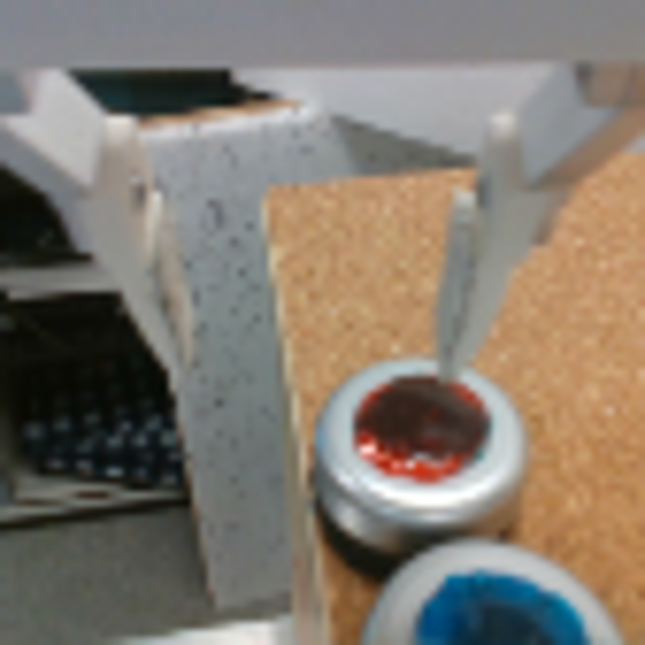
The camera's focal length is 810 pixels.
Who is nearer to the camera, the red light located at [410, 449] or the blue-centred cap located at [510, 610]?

The blue-centred cap

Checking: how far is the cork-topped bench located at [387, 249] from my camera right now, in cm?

Around 38.4 cm

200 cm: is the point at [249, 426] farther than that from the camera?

No

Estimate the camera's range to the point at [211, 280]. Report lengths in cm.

Around 116.3 cm

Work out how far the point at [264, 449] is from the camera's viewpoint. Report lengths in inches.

Around 54.9 in

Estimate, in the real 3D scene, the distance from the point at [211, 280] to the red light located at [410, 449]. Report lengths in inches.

Around 37.2 in

